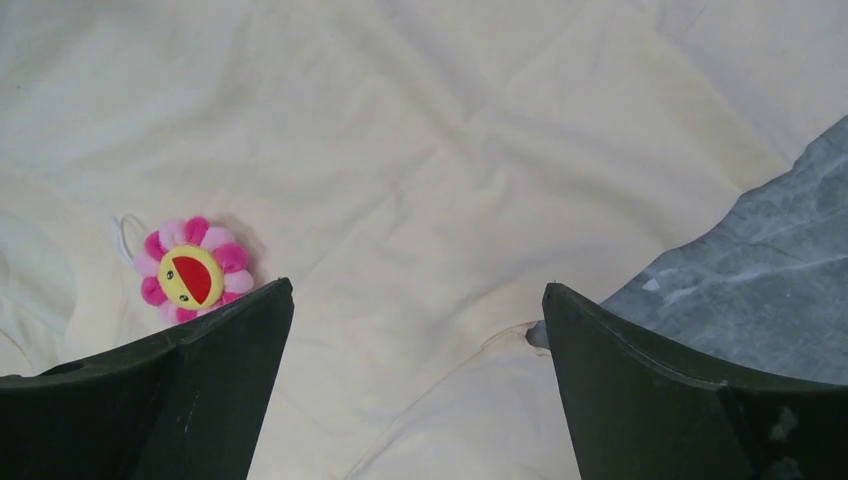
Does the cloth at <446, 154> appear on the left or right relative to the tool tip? right
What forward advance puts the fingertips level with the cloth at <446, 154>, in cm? roughly 11.9 cm
